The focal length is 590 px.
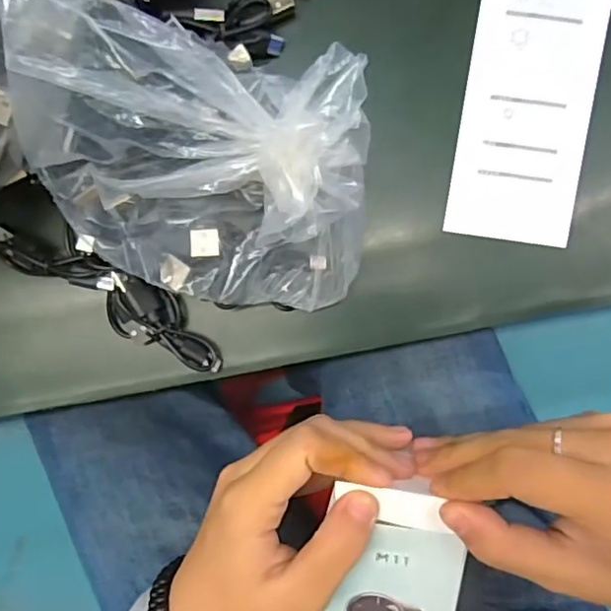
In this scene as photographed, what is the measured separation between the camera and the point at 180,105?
0.678 ft

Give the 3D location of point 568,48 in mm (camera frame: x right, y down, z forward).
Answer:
(114, -111, 269)

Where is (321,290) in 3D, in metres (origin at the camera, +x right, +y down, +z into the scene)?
(0.007, -0.006, 0.267)

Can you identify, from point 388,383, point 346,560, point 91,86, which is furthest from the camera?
point 388,383

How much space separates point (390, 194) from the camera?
0.27 m

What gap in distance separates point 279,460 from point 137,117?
13.5 centimetres

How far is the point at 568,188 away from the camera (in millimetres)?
269

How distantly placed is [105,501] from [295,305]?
298mm

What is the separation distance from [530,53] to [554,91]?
1.9 cm

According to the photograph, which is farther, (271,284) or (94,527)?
(94,527)

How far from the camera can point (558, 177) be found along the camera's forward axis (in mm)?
270

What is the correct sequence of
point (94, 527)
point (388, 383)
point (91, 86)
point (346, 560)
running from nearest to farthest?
1. point (91, 86)
2. point (346, 560)
3. point (388, 383)
4. point (94, 527)

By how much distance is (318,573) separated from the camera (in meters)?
0.23

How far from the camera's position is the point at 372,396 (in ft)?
1.40

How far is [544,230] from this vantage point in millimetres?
270

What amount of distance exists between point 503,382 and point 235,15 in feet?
0.99

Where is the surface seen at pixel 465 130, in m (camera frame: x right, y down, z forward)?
(0.071, -0.077, 0.272)

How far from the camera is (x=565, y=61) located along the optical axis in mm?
269

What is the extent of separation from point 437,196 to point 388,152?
3.0 cm

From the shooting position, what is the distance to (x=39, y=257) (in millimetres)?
264

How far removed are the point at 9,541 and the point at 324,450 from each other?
1.05m

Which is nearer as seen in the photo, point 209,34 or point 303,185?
point 303,185

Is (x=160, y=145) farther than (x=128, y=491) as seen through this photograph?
No
